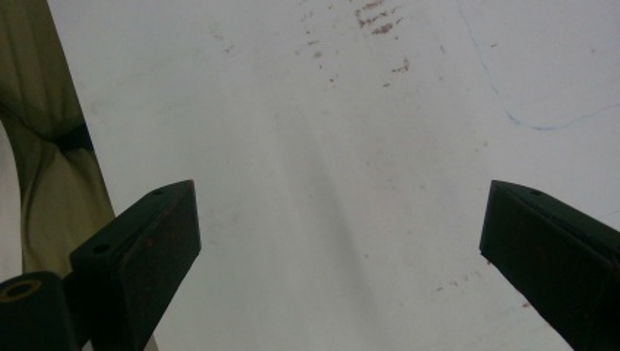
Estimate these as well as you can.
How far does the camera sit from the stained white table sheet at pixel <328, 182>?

Roughly 0.237 m.

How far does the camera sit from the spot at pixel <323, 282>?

Roughly 0.231 m.

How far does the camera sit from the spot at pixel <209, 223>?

Roughly 0.236 m.

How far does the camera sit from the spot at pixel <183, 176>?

Roughly 0.238 m.

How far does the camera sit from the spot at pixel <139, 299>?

Roughly 0.063 m.

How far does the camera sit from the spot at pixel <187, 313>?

Roughly 0.231 m.

